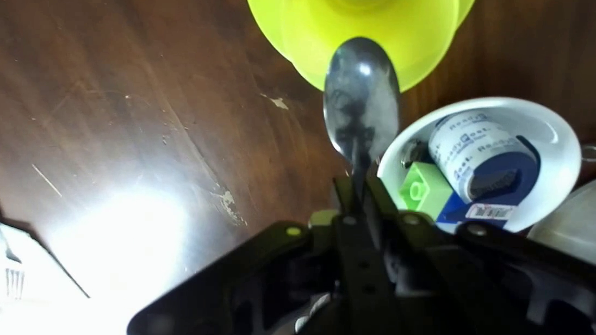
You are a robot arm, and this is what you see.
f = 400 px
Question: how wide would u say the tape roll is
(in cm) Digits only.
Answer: 5.2

